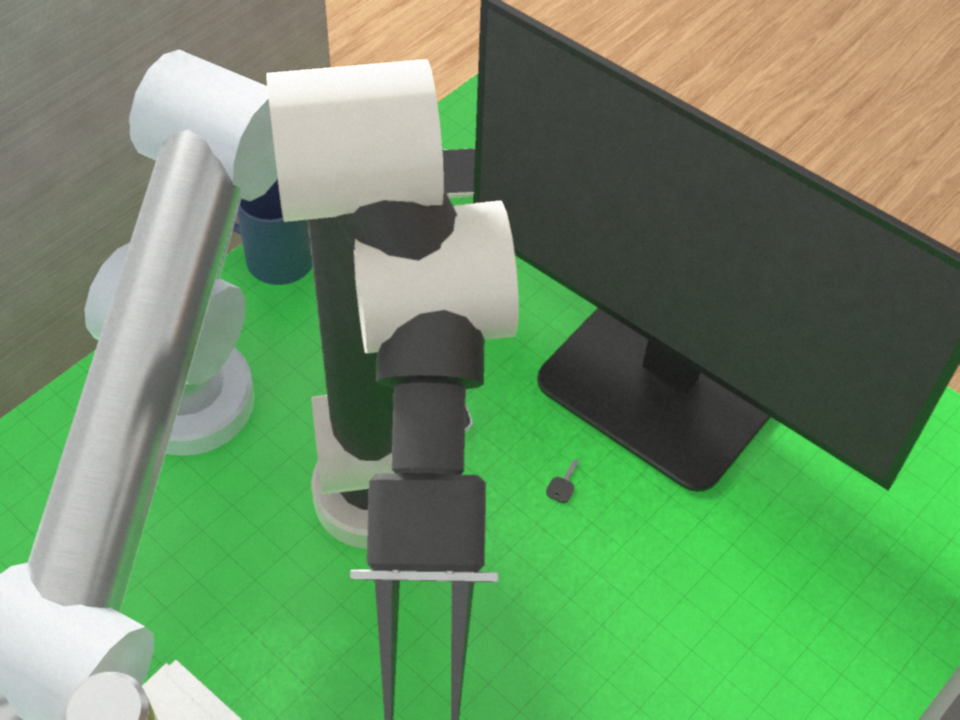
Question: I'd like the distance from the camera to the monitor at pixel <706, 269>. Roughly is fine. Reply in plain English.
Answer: I'd estimate 1.2 m.

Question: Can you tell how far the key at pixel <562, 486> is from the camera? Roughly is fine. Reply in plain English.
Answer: Around 1.3 m.

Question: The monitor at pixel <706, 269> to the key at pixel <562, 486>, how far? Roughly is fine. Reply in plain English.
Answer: Roughly 0.3 m.

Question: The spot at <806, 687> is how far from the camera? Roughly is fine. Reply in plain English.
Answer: Depth: 1.2 m.

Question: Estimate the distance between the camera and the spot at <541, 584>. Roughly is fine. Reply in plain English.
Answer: 1.3 m.

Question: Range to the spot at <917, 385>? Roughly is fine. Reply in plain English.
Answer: Close to 1.1 m.

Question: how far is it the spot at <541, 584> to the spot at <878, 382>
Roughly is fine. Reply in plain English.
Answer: 0.4 m or so.

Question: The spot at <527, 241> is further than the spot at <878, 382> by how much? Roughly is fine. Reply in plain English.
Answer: Just about 0.2 m.

